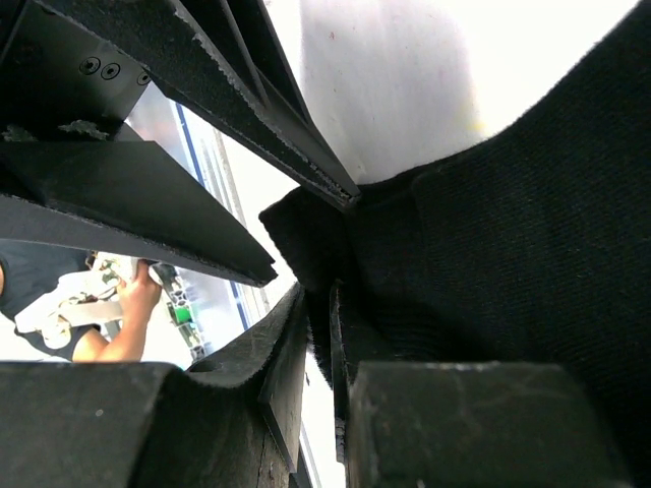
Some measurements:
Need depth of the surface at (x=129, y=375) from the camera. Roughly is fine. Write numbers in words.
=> Three centimetres.
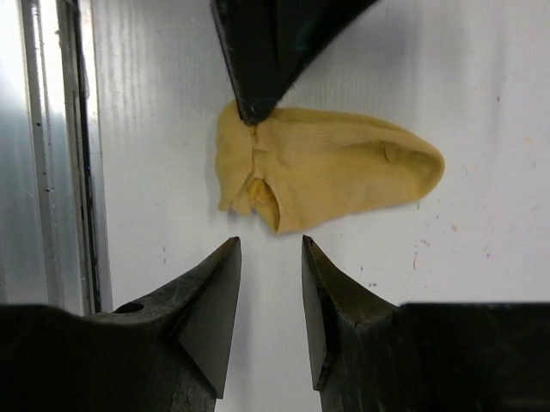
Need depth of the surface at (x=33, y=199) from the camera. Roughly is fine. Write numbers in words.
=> Nineteen centimetres.
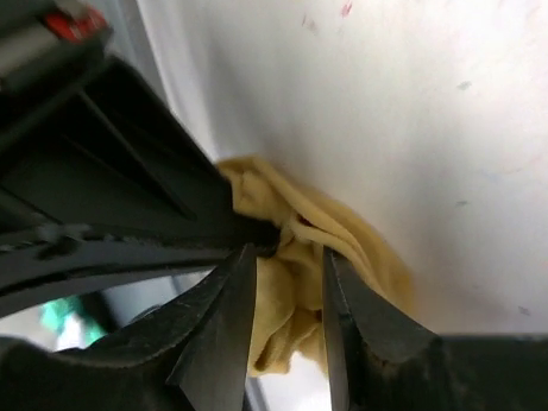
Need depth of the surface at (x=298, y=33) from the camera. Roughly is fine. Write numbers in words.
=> Thirteen centimetres.
